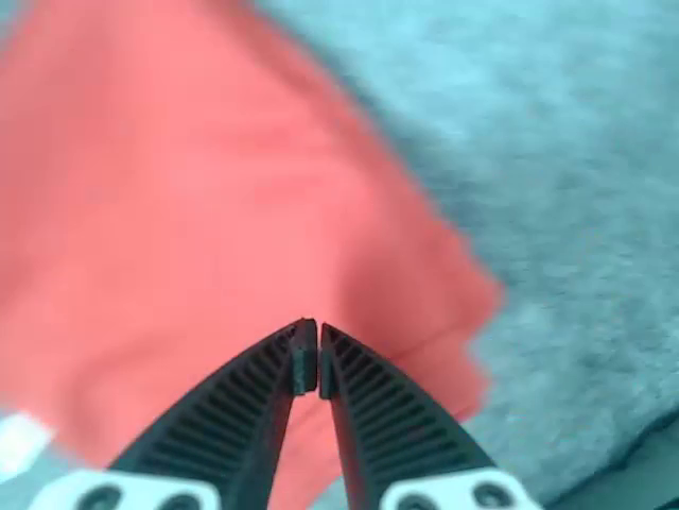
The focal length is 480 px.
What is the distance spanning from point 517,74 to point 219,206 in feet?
0.351

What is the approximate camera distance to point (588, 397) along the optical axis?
195 mm

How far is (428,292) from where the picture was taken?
0.583ft

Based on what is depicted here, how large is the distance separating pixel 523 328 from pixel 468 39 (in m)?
0.106

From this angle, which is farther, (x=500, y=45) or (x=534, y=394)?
(x=534, y=394)

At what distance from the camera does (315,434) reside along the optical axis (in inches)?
7.84

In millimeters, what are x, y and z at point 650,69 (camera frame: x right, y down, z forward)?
(96, -59, 153)

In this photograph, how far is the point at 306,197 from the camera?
0.540 feet

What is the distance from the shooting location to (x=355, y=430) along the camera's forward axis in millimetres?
92

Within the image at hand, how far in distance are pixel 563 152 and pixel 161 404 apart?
178 millimetres

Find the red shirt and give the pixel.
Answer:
(160, 213)

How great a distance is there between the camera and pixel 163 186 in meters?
0.162

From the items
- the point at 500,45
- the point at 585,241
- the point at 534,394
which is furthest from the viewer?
the point at 534,394

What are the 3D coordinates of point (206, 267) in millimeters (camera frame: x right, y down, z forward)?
(-52, 4, 172)

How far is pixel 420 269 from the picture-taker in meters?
0.174

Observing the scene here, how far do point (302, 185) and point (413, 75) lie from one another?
0.164 feet

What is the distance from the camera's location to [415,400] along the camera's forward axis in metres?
0.100

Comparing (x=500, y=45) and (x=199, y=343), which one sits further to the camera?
(x=199, y=343)
